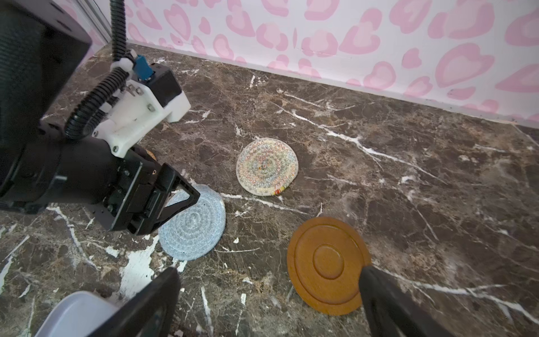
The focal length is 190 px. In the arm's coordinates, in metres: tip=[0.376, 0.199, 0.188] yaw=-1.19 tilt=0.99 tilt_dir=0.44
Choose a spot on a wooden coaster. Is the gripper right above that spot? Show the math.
Wooden coaster: at (328, 255)
Going straight down, the gripper lands at: (277, 280)
Error right in the image ≈ 0.069 m
Error up in the image ≈ 0.027 m
Image right, in the arm's axes = (cos(yaw), sin(yaw)) = (cos(-1.19), sin(-1.19)) = (0.372, -0.928)
Image up, in the arm's axes = (-sin(yaw), cos(yaw)) = (0.928, 0.372)
Move = error right × image right + error up × image up = 0.069 × (0.372, -0.928) + 0.027 × (0.928, 0.372) = (0.051, -0.054) m
New position = tip + move = (0.376, 0.199) + (0.051, -0.054) = (0.427, 0.145) m
Distance to move = √(0.051² + (-0.054)²) = 0.074 m
Lined up (within 0.02 m)? 0.074 ≥ 0.02, so no
